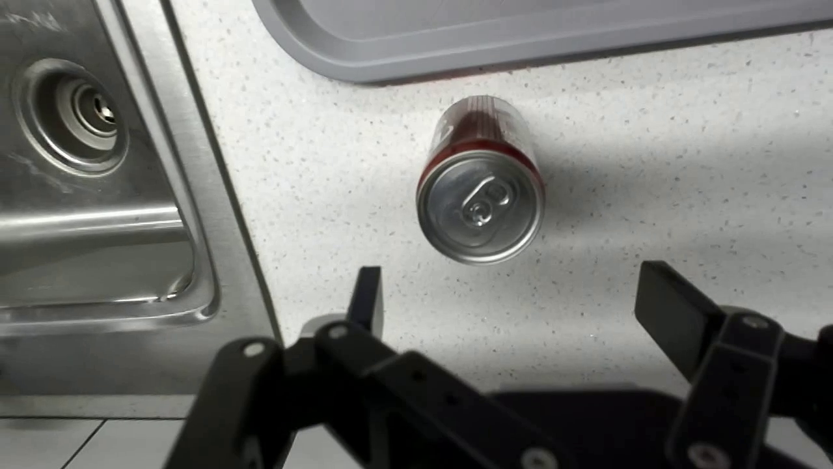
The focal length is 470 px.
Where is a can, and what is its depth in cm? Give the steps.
Position in the image: (481, 183)
Edge pixels: (419, 180), (542, 180)
Size in the image = 542 − 419 = 123 px
Actual size ≈ 5.1 cm
Distance from the camera = focal length × actual size / size in the image = 470 × 5.1 / 123 = 19.5 cm
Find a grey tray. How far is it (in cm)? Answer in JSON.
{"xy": [366, 41], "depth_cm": 27.2}
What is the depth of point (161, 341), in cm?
40.3
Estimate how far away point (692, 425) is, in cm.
7.5
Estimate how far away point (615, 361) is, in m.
0.360
